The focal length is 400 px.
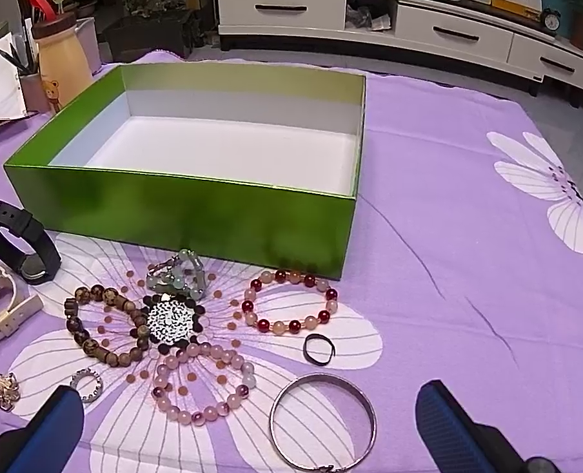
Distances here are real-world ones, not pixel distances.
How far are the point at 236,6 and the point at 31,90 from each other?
4.896 feet

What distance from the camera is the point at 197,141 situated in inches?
15.74

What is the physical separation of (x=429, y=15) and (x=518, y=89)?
2.144 ft

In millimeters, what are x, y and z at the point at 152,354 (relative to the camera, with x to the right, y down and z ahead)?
(-87, 74, 231)

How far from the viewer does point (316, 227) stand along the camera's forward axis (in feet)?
0.811

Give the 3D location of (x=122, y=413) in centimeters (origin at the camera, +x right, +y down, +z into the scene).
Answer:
(-9.8, 10.3, 20.1)

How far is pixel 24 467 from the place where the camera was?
0.061m

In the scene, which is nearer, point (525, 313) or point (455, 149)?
point (525, 313)

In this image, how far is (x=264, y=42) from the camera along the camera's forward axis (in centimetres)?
181.3

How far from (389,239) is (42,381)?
0.905 ft

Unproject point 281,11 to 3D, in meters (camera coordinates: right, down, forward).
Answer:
(-0.022, -1.065, 1.657)

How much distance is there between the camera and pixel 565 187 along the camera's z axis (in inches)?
15.32

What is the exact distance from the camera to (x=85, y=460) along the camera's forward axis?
0.177 m

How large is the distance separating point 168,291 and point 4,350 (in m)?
0.133

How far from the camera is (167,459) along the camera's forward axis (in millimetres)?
182

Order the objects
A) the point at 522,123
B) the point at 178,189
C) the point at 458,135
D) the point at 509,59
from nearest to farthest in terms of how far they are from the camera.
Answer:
1. the point at 178,189
2. the point at 458,135
3. the point at 522,123
4. the point at 509,59

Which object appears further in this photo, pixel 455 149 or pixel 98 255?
pixel 455 149

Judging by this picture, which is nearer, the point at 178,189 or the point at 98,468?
the point at 98,468

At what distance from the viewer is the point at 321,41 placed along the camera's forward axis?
1.783 metres

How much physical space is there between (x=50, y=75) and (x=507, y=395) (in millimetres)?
593

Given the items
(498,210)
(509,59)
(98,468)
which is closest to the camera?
(98,468)

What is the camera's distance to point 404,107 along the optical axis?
48.5 centimetres

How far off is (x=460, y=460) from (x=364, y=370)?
0.512ft
